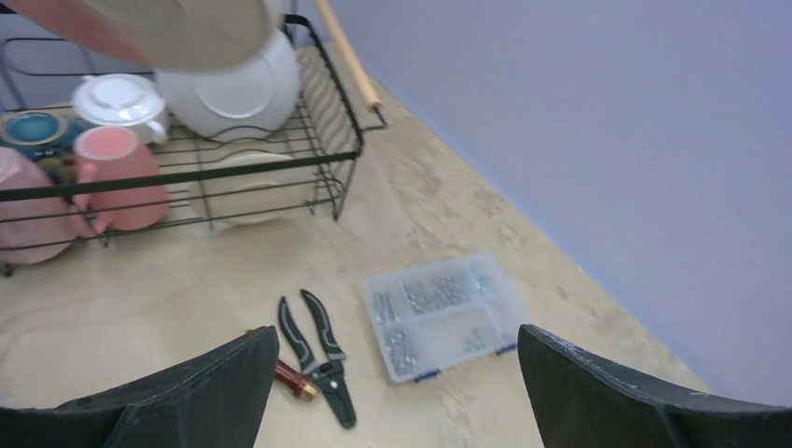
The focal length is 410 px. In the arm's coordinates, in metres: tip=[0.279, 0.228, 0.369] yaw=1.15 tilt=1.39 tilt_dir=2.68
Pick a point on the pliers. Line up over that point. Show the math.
Pliers: at (325, 372)
Spot straight below the gripper: below the picture
Error right in the picture ≈ -0.004 m
Error up in the picture ≈ 0.095 m
Picture right, in the arm's axes = (cos(yaw), sin(yaw)) = (cos(1.15), sin(1.15)) = (0.408, 0.913)
Picture up, in the arm's axes = (-sin(yaw), cos(yaw)) = (-0.913, 0.408)
Move = error right × picture right + error up × picture up = -0.004 × (0.408, 0.913) + 0.095 × (-0.913, 0.408) = (-0.088, 0.035) m
Goal = tip + move = (0.279, 0.228) + (-0.088, 0.035) = (0.191, 0.263) m
Distance to move = √((-0.088)² + 0.035²) = 0.095 m
Lined up before moving (within 0.02 m)? 0.095 ≥ 0.02, so no
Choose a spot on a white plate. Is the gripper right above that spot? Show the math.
White plate: at (284, 196)
Spot straight below the gripper: below the picture
Error right in the picture ≈ -0.082 m
Error up in the picture ≈ 0.286 m
Picture right, in the arm's axes = (cos(yaw), sin(yaw)) = (cos(1.15), sin(1.15)) = (0.408, 0.913)
Picture up, in the arm's axes = (-sin(yaw), cos(yaw)) = (-0.913, 0.408)
Move = error right × picture right + error up × picture up = -0.082 × (0.408, 0.913) + 0.286 × (-0.913, 0.408) = (-0.295, 0.042) m
Goal = tip + move = (0.279, 0.228) + (-0.295, 0.042) = (-0.016, 0.270) m
Distance to move = √((-0.295)² + 0.042²) = 0.298 m
Lined up (within 0.02 m)? 0.298 ≥ 0.02, so no
